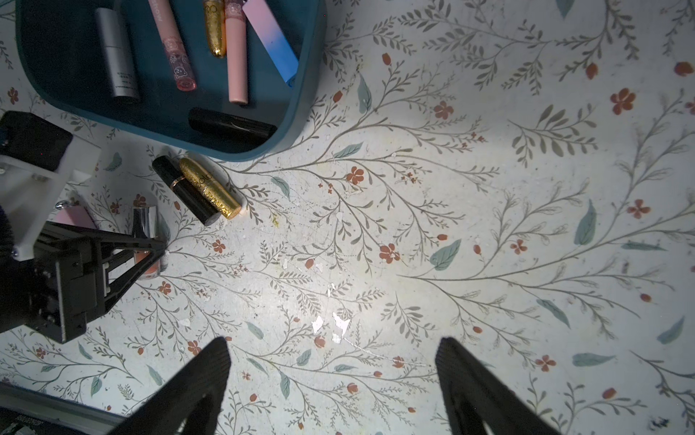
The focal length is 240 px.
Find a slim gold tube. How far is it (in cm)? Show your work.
Pixel: (201, 178)
Edges: (180, 158), (236, 214)
Size in the image = √((236 − 180)² + (214 − 158)²) = 79 px
True size ≈ 7.4 cm
Depth = focal length × true size ÷ size in the image = 240 × 7.4 ÷ 79 = 22.5 cm
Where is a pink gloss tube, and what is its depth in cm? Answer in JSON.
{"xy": [165, 23], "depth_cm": 22.0}
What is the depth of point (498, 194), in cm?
20.9
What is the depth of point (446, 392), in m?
0.09
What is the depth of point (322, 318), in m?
0.25
